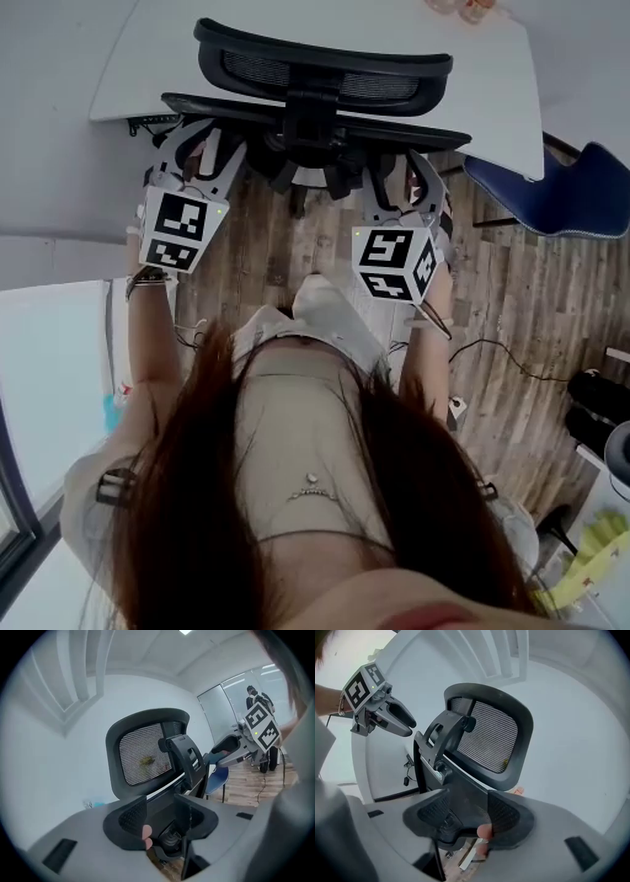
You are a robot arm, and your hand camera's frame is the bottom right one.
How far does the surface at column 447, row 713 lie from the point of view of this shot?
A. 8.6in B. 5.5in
B
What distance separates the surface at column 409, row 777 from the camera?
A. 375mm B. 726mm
B
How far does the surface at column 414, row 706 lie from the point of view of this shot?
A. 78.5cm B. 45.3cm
B
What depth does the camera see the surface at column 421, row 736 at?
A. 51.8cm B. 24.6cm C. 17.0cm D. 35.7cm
B
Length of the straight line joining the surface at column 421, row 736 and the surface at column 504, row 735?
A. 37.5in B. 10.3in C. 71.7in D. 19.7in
B
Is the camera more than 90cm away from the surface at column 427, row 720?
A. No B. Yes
A
